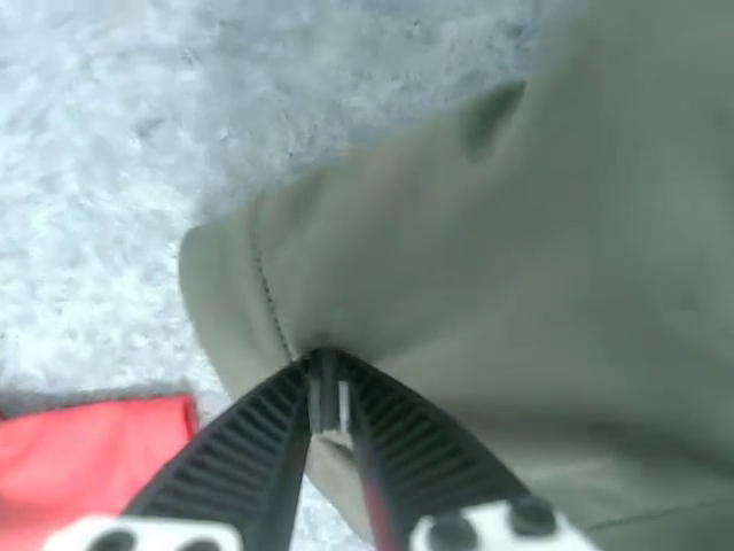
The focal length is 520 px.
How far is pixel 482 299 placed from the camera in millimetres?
124

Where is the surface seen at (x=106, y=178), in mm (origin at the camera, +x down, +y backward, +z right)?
(-24, -129, -64)

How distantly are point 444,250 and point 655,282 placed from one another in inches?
1.93

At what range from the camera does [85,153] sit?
4.99 inches

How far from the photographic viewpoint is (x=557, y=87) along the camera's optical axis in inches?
4.51

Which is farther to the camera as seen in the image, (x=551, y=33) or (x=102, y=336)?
(x=102, y=336)

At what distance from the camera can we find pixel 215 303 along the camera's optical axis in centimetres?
12.9

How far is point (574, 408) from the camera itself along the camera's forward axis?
5.15 inches

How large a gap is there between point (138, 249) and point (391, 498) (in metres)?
0.09

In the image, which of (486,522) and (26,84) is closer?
(486,522)

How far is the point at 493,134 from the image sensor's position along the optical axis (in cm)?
11.3

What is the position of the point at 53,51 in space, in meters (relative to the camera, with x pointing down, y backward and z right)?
(-0.052, -0.119, -0.072)

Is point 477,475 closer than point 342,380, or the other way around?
point 477,475

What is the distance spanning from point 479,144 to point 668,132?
0.04 m

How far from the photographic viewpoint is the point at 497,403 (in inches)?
5.20

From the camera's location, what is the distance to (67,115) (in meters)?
0.12

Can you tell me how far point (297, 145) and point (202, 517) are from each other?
3.25 inches
